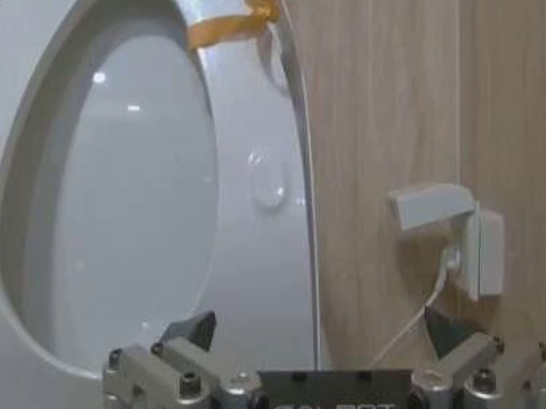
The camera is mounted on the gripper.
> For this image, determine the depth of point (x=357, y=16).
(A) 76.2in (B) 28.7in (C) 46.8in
B
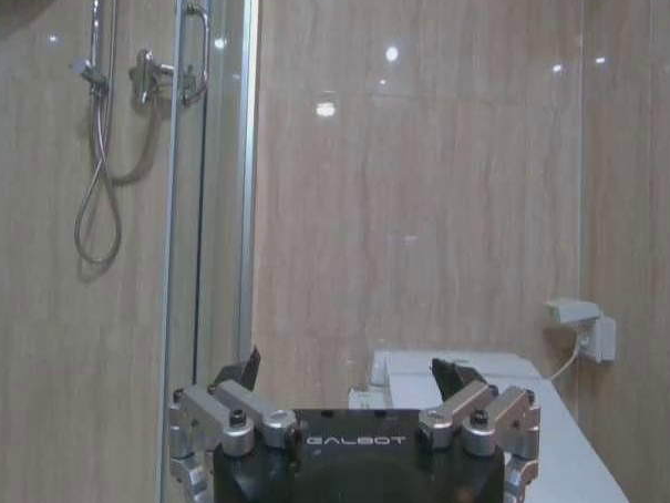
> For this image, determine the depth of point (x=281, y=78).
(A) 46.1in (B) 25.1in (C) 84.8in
A
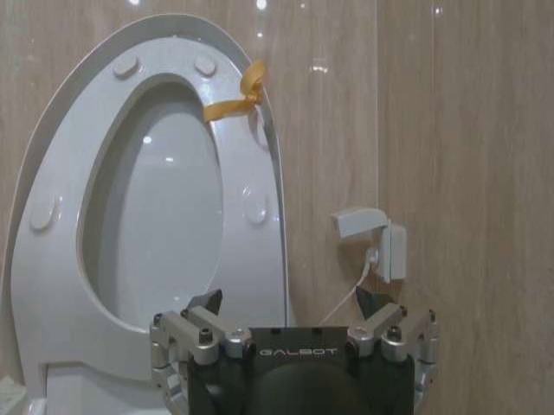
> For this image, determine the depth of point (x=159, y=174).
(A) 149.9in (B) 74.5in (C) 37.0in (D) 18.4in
D
